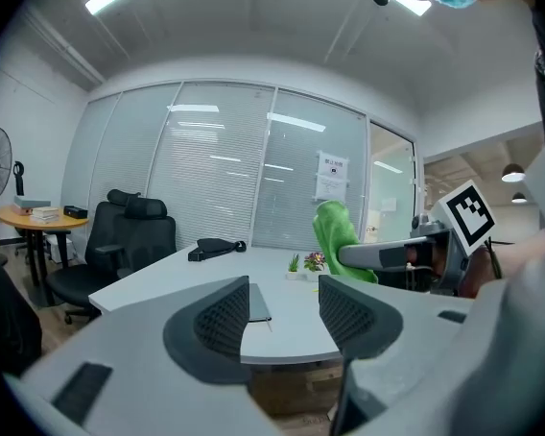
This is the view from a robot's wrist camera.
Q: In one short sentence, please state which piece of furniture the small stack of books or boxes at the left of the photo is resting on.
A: The stack is resting on a round wooden table.
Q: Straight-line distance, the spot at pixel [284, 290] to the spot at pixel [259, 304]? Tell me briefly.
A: Somewhere around 6.5 inches.
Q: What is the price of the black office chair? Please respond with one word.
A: Unknown
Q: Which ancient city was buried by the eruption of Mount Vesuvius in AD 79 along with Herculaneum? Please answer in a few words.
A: The city of Pompeii
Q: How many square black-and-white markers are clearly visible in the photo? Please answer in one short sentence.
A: There is one square black-and-white marker clearly visible.
